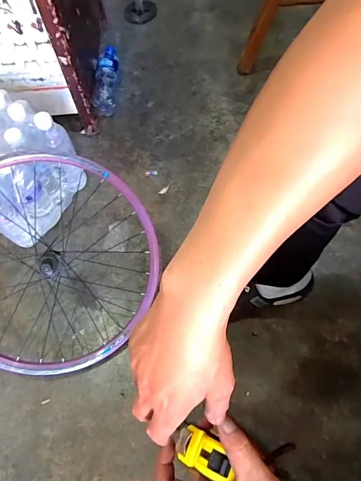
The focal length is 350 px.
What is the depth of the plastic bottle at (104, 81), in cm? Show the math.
Edges: (109, 45), (102, 117)
Real size ≈ 19.9 cm
Size in the image = √((109 − 102)² + (117 − 45)²) = 72 px
Depth = focal length × real size ÷ size in the image = 350 × 19.9 ÷ 72 = 96.7 cm
